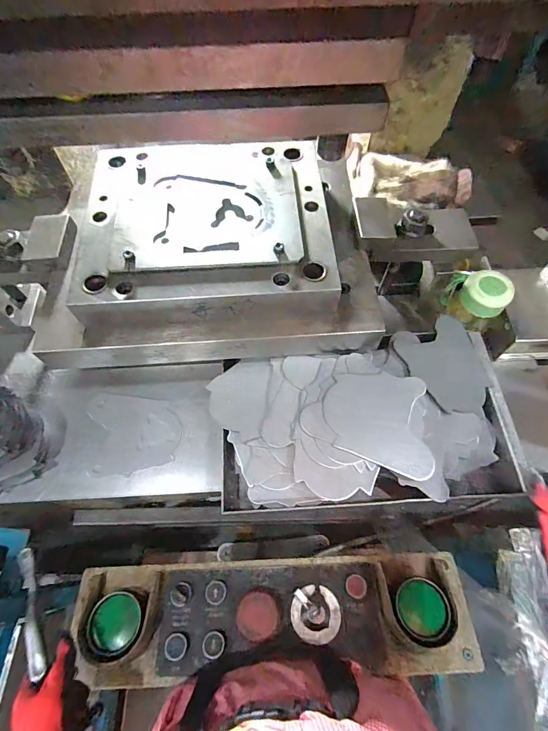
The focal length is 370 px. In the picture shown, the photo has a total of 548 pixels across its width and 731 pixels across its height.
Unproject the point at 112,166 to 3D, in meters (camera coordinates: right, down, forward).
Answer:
(-0.236, -0.292, 0.542)

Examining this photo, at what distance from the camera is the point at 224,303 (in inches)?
17.60

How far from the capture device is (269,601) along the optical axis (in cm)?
52.5

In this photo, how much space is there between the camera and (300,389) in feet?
1.616

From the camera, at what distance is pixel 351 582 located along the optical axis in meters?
0.541

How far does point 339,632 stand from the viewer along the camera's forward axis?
0.510 meters

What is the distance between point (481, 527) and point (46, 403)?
34.19 inches

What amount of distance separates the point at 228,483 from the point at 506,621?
24.99 inches

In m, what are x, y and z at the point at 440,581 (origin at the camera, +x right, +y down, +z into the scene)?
(0.240, 0.311, 0.532)

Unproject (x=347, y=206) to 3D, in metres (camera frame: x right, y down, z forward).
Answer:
(0.116, -0.252, 0.588)

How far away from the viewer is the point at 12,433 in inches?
19.52

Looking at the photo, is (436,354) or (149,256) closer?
(149,256)

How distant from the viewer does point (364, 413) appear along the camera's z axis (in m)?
0.487

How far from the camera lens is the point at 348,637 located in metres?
0.509

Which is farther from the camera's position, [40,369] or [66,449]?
[40,369]

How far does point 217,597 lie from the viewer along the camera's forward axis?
0.534 meters

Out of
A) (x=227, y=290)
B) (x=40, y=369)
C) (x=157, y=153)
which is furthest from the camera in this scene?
(x=40, y=369)

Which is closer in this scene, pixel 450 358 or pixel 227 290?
pixel 227 290

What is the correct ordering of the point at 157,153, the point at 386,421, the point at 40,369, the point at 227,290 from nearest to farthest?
the point at 227,290, the point at 386,421, the point at 157,153, the point at 40,369

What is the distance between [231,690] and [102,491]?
0.300 m

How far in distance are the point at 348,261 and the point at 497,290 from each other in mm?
222

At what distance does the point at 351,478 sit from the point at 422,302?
14.38 inches

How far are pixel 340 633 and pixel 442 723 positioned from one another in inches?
27.99
